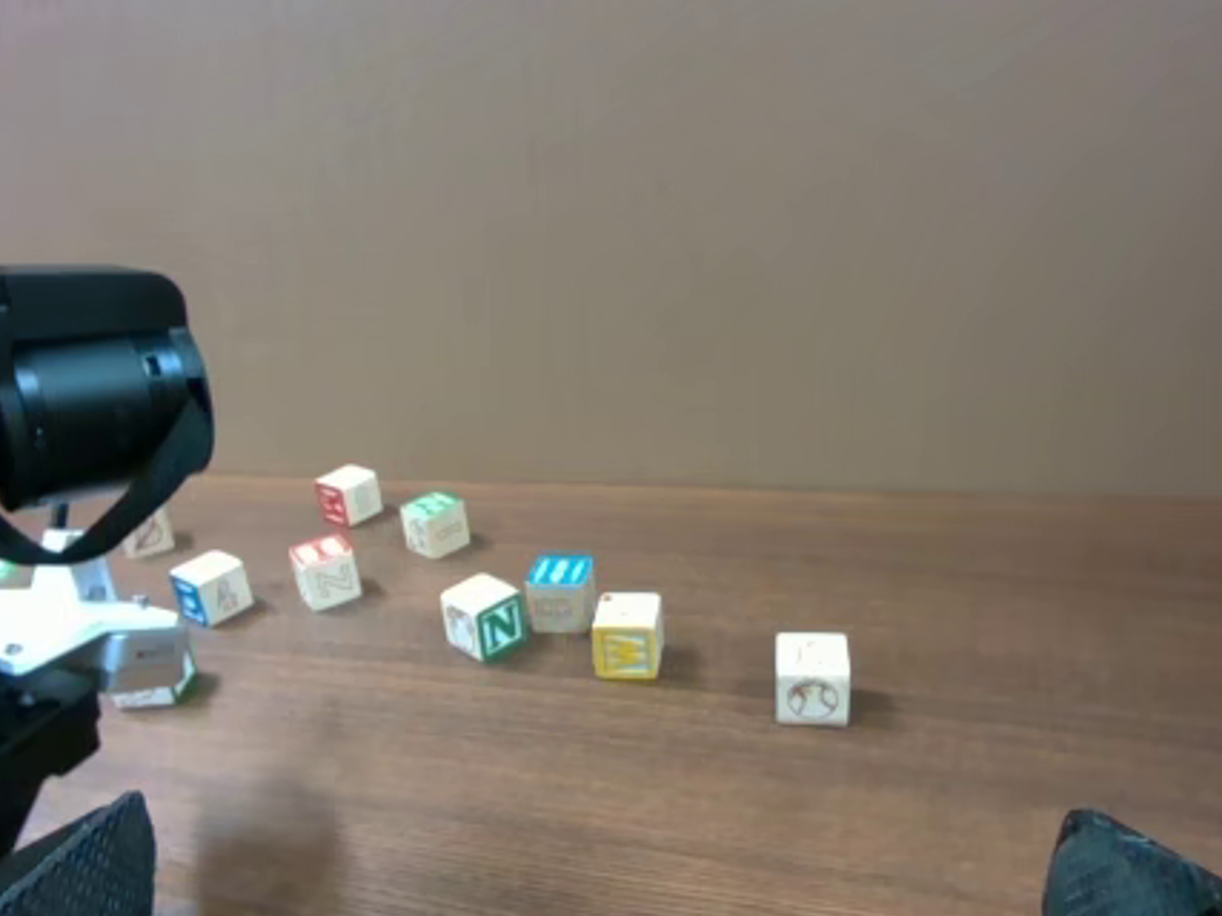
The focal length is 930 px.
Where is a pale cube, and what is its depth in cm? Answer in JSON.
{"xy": [811, 654], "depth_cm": 39.8}
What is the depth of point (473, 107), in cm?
58.0
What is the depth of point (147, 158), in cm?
65.1
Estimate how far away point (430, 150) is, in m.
0.60
